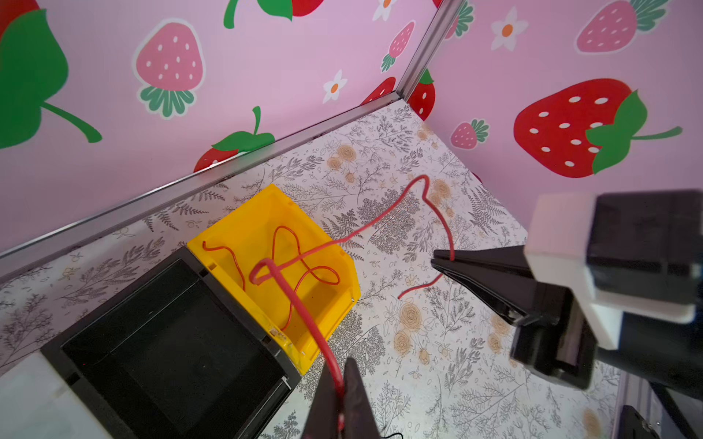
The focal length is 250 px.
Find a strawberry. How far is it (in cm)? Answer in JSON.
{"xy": [577, 128], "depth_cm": 47.1}
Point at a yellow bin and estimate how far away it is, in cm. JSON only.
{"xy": [242, 231], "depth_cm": 31.6}
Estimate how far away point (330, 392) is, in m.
0.07
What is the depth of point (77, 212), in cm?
30.3
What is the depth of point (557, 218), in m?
0.10
